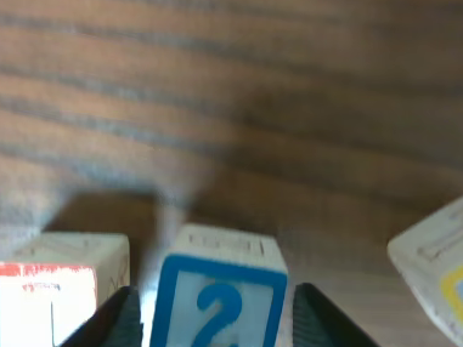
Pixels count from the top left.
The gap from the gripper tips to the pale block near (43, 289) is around 4.0 cm.
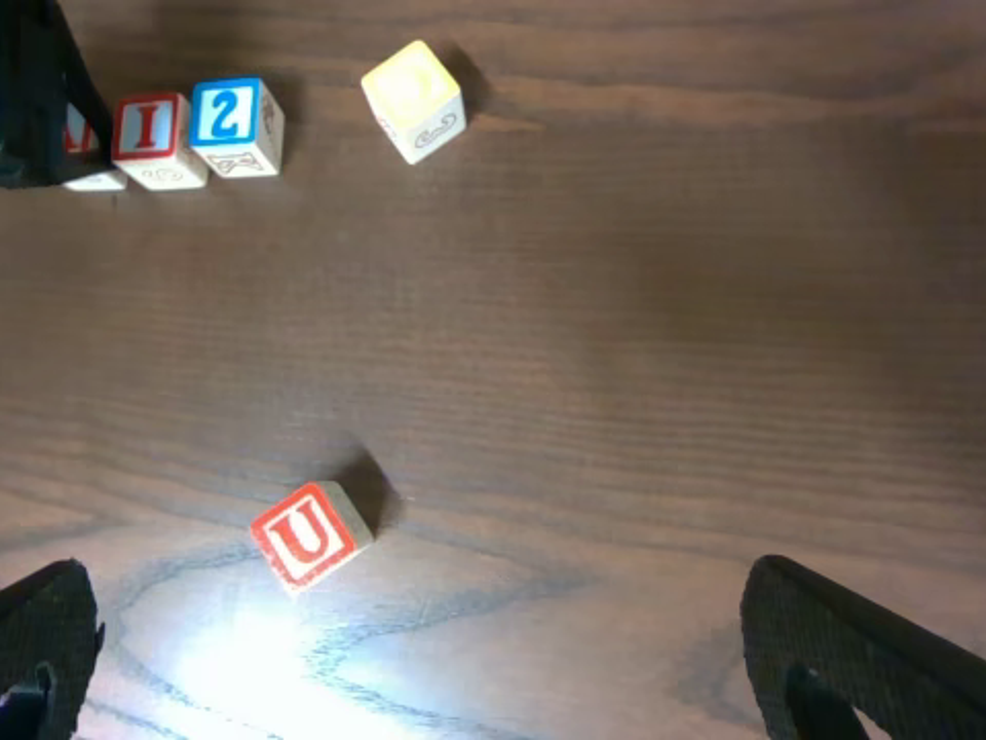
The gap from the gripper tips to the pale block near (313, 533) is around 15.0 cm.
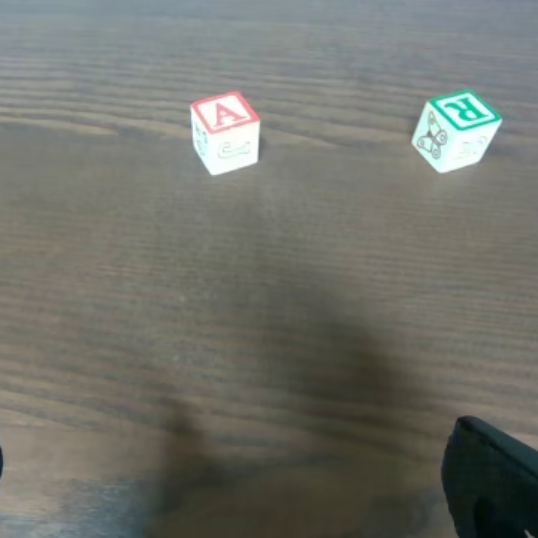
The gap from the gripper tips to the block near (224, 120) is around 19.9 cm.
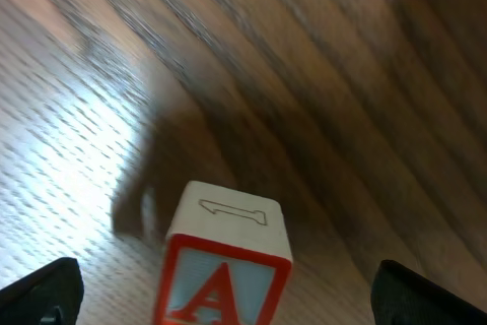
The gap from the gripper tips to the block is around 1.9 cm.
